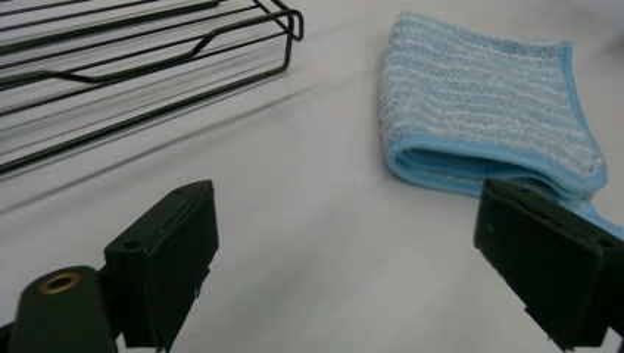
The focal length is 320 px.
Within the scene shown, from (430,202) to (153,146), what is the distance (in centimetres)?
16.8

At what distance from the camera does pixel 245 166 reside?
18.8cm

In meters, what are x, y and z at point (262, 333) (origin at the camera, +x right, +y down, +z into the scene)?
(-0.022, 0.068, 0.138)

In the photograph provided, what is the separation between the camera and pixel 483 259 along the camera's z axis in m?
0.17

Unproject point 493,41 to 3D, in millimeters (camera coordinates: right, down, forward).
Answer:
(148, -110, 258)

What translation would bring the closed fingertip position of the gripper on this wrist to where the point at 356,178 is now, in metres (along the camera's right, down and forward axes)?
(0.017, -0.006, 0.080)

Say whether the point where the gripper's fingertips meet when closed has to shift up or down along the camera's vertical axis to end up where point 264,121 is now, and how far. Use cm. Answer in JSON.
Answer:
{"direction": "up", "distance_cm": 4.4}

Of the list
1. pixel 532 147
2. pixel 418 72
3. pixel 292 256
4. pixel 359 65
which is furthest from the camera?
pixel 359 65

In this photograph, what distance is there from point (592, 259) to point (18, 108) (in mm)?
273

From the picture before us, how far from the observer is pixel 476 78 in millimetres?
227

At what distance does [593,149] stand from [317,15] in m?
0.24

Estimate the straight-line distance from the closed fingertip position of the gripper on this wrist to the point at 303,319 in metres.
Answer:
0.07

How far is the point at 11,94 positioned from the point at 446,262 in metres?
0.28

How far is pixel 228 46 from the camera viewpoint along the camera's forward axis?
0.26 metres

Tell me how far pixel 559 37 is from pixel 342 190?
0.32 metres

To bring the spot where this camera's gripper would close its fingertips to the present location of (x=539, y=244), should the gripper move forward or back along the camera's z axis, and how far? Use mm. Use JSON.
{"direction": "back", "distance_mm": 40}

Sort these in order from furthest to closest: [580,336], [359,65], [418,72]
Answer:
1. [359,65]
2. [418,72]
3. [580,336]

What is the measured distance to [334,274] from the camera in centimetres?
15.7

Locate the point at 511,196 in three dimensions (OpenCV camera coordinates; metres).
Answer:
(0.052, 0.005, 0.083)

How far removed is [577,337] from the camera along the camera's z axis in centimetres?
6.6

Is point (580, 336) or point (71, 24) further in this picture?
point (71, 24)

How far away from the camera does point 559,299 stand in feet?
0.23

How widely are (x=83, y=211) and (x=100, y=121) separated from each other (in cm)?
6.4

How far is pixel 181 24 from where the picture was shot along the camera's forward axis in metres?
0.26

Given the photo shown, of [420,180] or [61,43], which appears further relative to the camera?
[61,43]

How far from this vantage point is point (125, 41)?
24.1cm

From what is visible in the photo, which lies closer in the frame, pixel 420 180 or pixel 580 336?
pixel 580 336
